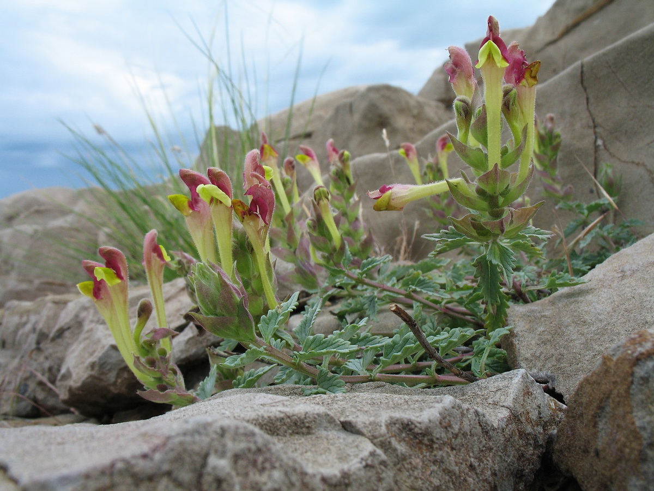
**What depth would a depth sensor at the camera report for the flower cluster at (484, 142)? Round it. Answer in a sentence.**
The depth of the flower cluster at (484, 142) is 0.22 m.

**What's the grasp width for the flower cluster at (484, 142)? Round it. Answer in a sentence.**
To grasp the flower cluster at (484, 142), the gripper must open about 0.04 m.

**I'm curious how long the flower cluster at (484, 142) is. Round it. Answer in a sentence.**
In real life, the flower cluster at (484, 142) is about 0.07 m long.

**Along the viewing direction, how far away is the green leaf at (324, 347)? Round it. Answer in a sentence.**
The distance between the lens and the green leaf at (324, 347) is 0.19 m.

